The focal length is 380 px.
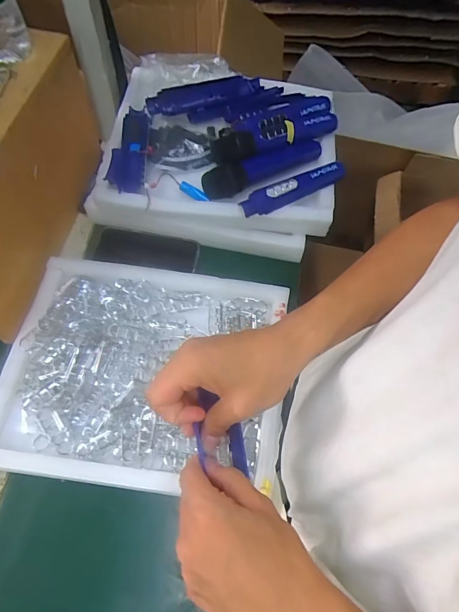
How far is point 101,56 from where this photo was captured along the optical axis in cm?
59.3

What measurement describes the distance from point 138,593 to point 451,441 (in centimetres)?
41.0

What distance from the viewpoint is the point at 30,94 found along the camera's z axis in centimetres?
47.1

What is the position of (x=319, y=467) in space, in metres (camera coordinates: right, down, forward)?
(0.071, 0.128, 0.302)

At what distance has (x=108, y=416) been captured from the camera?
1.530ft

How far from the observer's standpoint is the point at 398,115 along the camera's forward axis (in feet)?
3.907

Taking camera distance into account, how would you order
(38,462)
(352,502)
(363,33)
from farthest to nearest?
1. (363,33)
2. (38,462)
3. (352,502)

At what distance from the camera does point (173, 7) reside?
1.075 meters

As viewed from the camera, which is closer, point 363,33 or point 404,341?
point 404,341

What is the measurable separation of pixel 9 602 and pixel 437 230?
574mm

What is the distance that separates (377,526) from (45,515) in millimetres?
396

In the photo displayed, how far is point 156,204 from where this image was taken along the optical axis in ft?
1.842

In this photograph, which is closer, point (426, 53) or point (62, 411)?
point (62, 411)

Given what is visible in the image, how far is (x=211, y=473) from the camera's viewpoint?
0.951ft

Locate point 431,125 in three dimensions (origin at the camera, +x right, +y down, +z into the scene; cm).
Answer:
(63.3, -56.5, 119.7)

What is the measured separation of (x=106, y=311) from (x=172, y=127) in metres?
0.323

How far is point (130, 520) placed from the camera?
0.467 meters

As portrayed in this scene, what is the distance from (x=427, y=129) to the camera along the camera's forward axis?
120.7 centimetres

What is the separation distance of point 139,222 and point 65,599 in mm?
489

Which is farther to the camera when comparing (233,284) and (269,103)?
(269,103)

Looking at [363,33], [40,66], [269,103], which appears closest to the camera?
[40,66]

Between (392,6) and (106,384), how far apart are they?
1.996 meters

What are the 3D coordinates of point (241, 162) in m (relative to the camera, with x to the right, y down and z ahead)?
(0.018, -0.214, 0.571)
